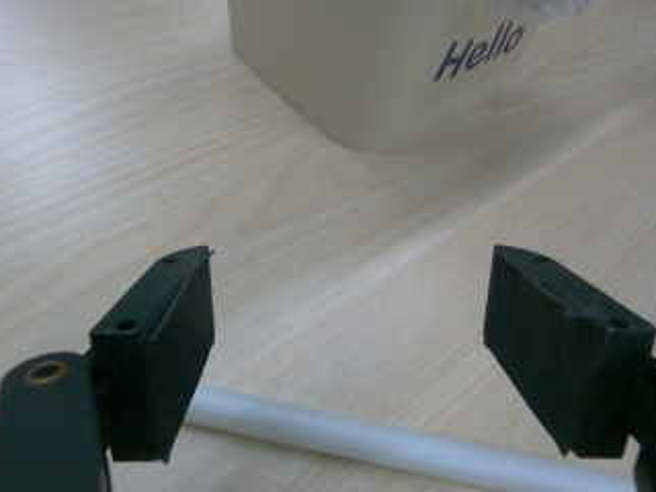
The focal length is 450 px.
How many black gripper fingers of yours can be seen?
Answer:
Two of my black gripper fingers are in view.
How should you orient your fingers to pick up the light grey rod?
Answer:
Close them across its narrow width
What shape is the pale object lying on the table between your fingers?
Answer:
Long, straight and rod-like
Which is further into the scene, the spot at pixel (x=509, y=206) or the tube seen at (x=396, y=441)? Tell me briefly.
Answer:
The spot at pixel (x=509, y=206) is the farther one.
How far away does the spot at pixel (x=181, y=37) sit from the point where this was shot? Tell me briefly.
Answer:
The spot at pixel (x=181, y=37) sits about 28.2 cm away.
